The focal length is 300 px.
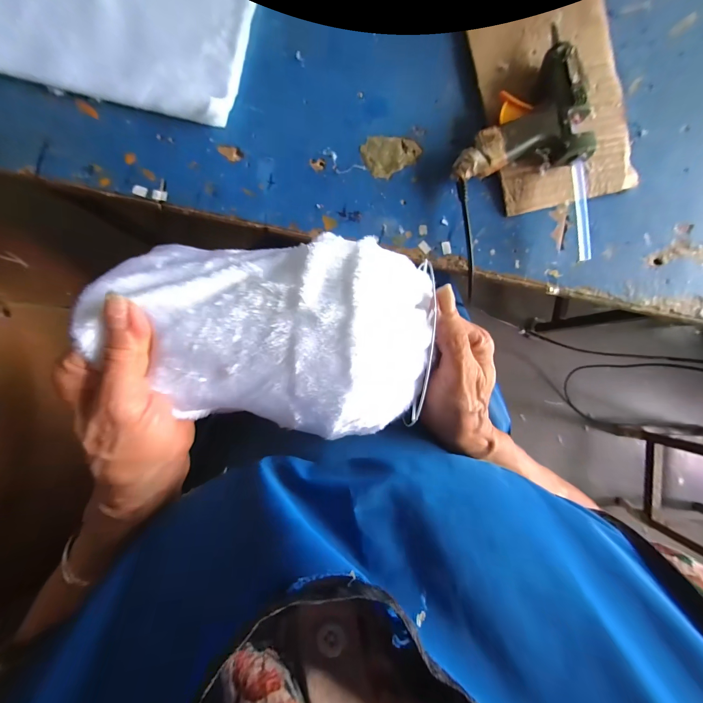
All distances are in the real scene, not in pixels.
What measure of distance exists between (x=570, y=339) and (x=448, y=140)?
2.848 ft

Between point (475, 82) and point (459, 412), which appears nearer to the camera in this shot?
point (459, 412)

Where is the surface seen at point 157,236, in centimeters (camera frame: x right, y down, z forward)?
(-58.9, -35.0, 92.4)

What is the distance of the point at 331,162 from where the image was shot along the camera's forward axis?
29.9 centimetres

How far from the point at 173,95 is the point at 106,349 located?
274 millimetres

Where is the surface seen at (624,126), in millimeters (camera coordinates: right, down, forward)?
(275, -227, 307)

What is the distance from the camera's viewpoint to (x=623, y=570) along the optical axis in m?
0.144

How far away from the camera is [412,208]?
30.2cm

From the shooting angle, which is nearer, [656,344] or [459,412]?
[459,412]

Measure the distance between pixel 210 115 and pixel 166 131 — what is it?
49mm

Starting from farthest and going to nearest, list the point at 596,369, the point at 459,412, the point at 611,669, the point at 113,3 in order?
1. the point at 596,369
2. the point at 113,3
3. the point at 459,412
4. the point at 611,669

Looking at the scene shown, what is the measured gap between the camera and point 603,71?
304mm

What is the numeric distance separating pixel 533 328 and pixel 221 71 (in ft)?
3.409

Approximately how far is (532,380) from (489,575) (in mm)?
1046

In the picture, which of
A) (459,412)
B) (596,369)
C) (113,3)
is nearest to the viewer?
(459,412)

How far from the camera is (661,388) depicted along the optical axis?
1.025 meters

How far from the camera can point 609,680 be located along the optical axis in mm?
111

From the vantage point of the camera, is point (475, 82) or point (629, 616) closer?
point (629, 616)

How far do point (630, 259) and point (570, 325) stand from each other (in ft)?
2.297

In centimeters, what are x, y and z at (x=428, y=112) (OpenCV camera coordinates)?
(7.6, -23.9, 30.4)

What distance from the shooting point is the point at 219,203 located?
292 millimetres

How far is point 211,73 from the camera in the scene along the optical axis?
0.286 m

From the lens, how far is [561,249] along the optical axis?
31.3 centimetres
